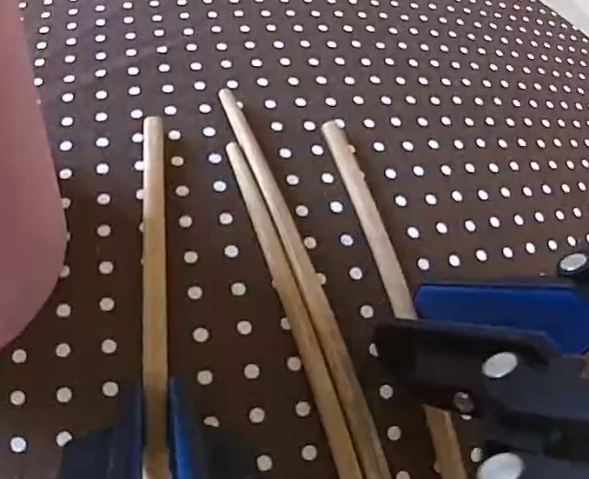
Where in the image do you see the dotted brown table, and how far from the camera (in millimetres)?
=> [318, 23], 219 mm
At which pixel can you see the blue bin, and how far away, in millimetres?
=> not visible
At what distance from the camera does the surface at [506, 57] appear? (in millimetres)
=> around 241 mm
